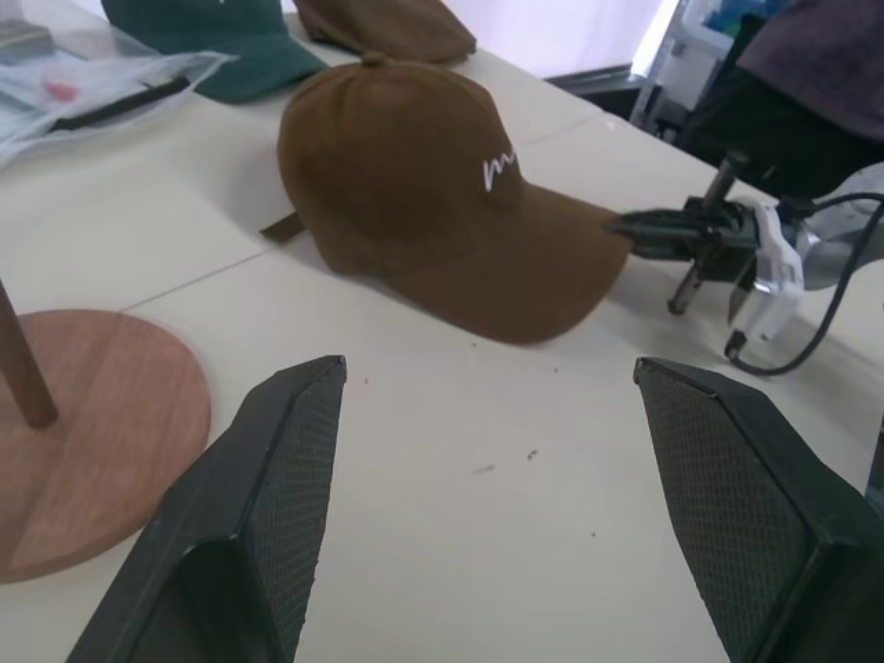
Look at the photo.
Question: Along the viewing direction, how far away is the brown corduroy baseball cap near (406,187)? Tell me briefly.
Answer: Somewhere near 34.8 centimetres.

Question: Can the hand, opened 20 centimetres, get around the brown corduroy baseball cap near (406,187)? Answer yes or no.
Answer: Yes

Question: How much does the brown corduroy baseball cap near (406,187) measure along its longest side? Answer in a sentence.
Answer: It's 25.6 centimetres long.

Question: How far away does the brim near (532,283) sit from the point where this was shot? Tell me briefly.
Answer: Maybe 36.8 centimetres.

